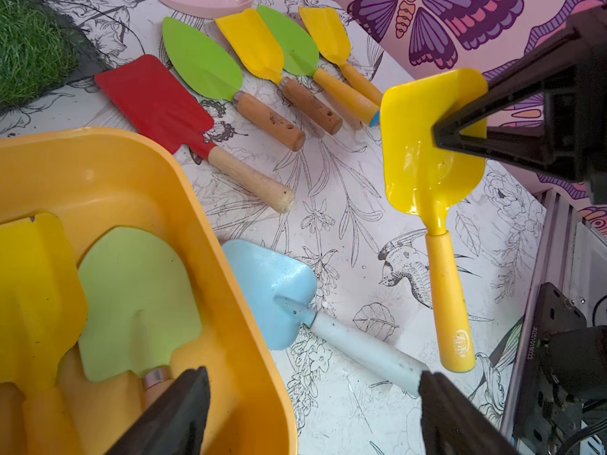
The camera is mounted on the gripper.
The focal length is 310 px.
With respect to the yellow shovel at column 433, row 178, where is the small shovel at column 208, row 70 in depth from the camera: closer or farther?
Answer:
Farther
Horizontal centring check: should the small shovel at column 208, row 70 move left or right, with the camera held still?
Answer:
Right
In the wrist camera image, does the yellow shovel at column 433, row 178 need to be moved right or left to be at the small shovel at column 208, row 70?
Answer:
Left
To be placed on the yellow shovel at column 433, row 178, does the small shovel at column 208, row 70 have to go down or up in the frame?
Answer:
Down
